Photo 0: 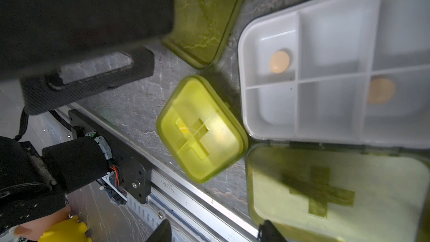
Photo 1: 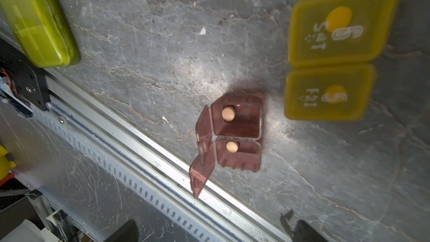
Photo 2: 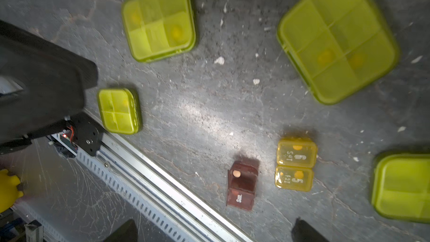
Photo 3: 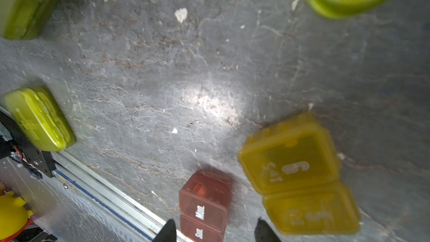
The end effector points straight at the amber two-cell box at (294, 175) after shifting 0.04 m right and 0.04 m up.
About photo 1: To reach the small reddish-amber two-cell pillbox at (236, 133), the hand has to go right.
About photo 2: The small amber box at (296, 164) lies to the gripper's right.
